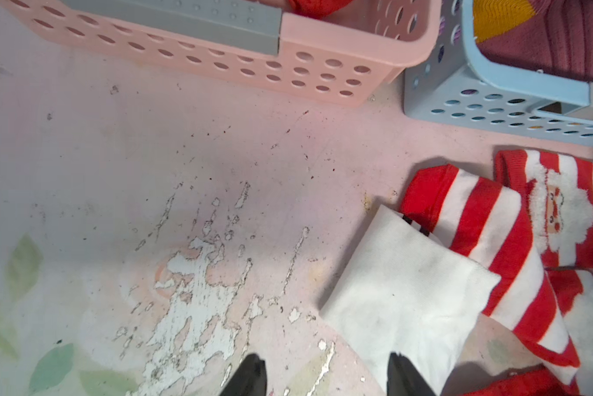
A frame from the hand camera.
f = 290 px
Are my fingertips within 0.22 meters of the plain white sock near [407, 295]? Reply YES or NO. YES
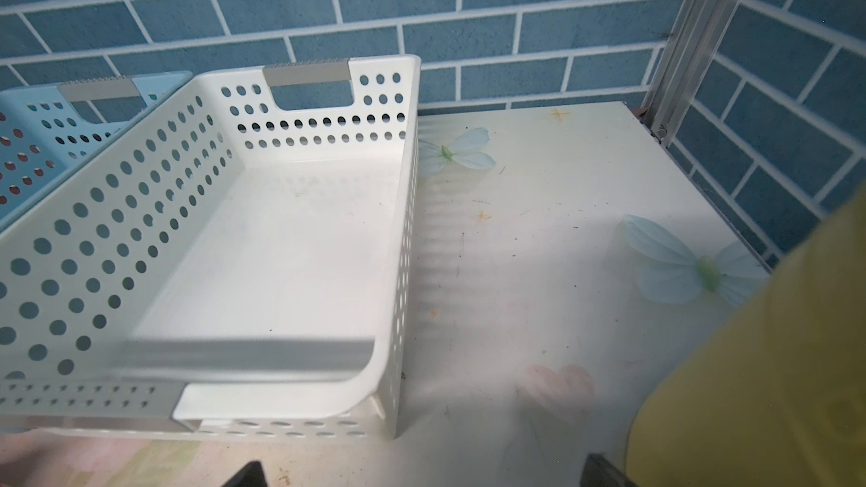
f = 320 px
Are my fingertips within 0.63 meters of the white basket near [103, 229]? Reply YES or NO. YES
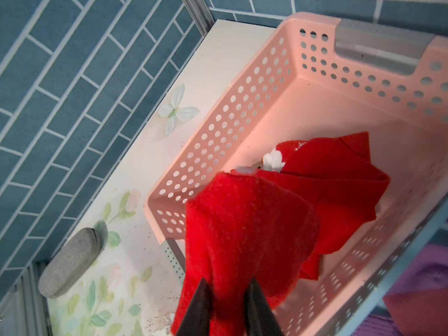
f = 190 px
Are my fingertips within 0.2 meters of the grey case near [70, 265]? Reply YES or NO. NO
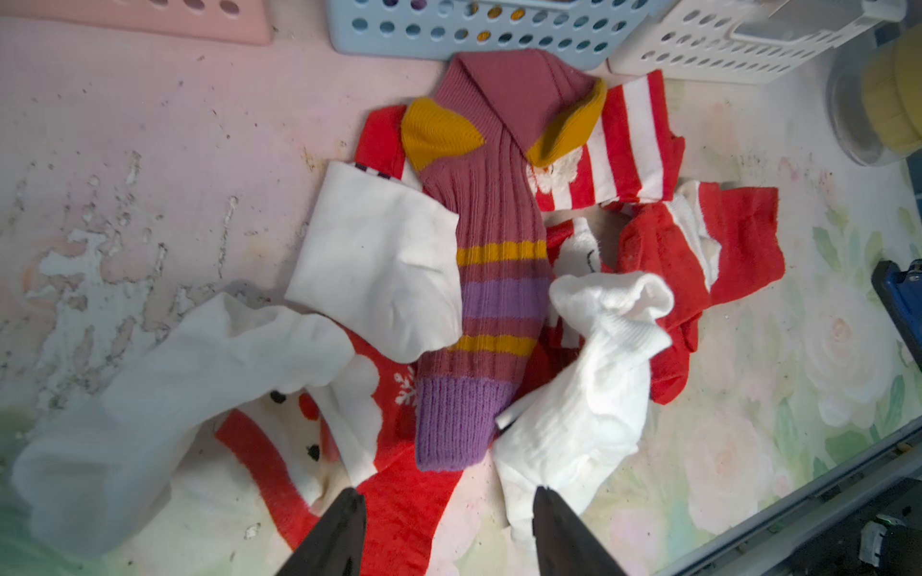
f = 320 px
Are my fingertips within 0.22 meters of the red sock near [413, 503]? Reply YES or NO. YES
